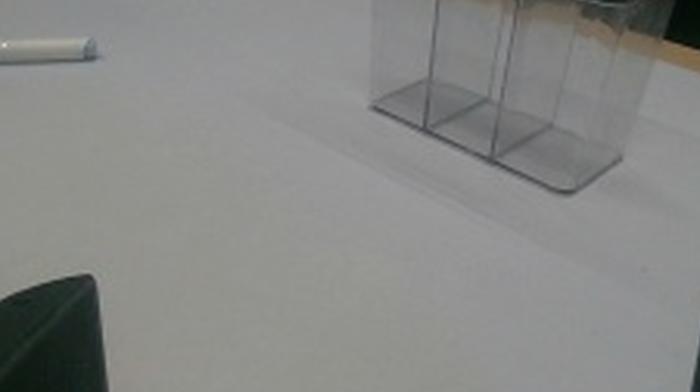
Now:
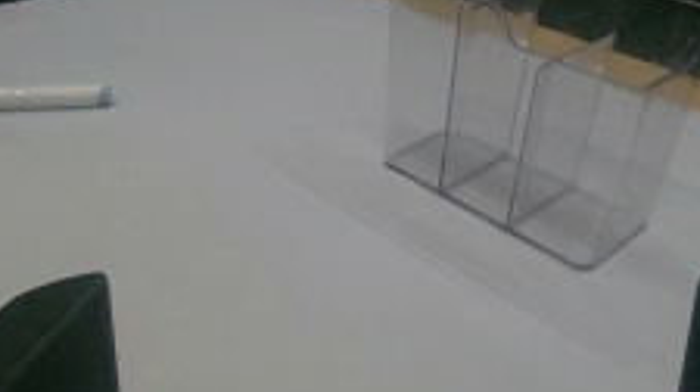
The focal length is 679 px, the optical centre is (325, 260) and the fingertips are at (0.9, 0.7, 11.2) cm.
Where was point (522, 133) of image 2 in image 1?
[502, 79]
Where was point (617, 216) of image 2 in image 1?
[595, 149]
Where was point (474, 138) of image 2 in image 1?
[456, 85]
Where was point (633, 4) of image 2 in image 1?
out of view
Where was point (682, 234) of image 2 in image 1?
[657, 165]
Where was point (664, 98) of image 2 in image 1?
[632, 43]
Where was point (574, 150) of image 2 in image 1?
[551, 95]
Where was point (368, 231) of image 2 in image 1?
[357, 167]
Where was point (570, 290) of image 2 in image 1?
[555, 213]
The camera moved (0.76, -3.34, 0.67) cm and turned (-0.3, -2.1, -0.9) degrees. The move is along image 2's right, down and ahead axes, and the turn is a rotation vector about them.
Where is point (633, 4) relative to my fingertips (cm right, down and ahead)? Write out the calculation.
In image 1: out of view, so can't triangulate
Depth: about 28.6 cm
Right of the camera: about 13.1 cm
Down from the camera: about -10.9 cm
From the fingertips = (right, down, depth) - fingertips = (13.1, -10.9, 28.6) - (0.9, 0.7, 11.2) = (12.2, -11.6, 17.4) cm
Would the fingertips close on that exact spot? no
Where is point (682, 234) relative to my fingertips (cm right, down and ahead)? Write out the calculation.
In image 1: (657, 165)
Lens distortion: small
Without the rotation = (657, 165) rotated by (0.3, 2.1, 0.9) degrees = (690, 165)
Parallax in y = 165 - 234 = -69 px
Pixels from centre = 165 - 260 = -95 px
Depth = (focal length * move down - pixels from centre * move ahead) / parallax = (679 * (-3.34) - (-95) * 0.67) / (-69) = (-2267.86 - (-63.65)) / (-69) = -2204.21 / (-69) = 31.9 cm
Right of the camera: about 16.9 cm
Down from the camera: about -1.2 cm
From the fingertips = (right, down, depth) - fingertips = (16.9, -1.2, 31.9) - (0.9, 0.7, 11.2) = (16.0, -1.9, 20.7) cm
Would the fingertips close on that exact spot? no
